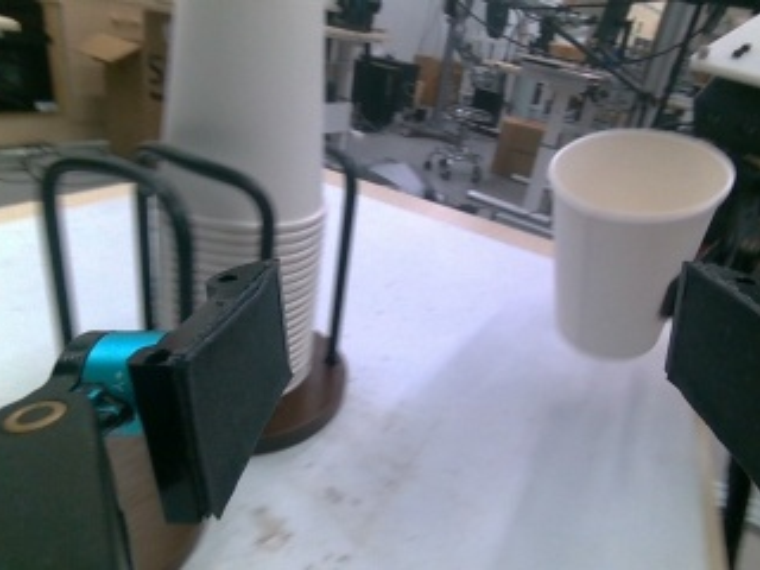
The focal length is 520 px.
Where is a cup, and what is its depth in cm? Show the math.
Location: (640, 181)
Endpoints: (563, 335), (661, 132)
Size in pixels = √((661 - 563)² + (335 - 132)²) = 225 px
Actual size ≈ 10.9 cm
Depth = focal length · actual size / size in pixels = 520 · 10.9 / 225 = 25.2 cm
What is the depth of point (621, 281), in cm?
22.3
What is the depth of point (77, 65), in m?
2.22
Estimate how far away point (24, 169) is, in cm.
201.1
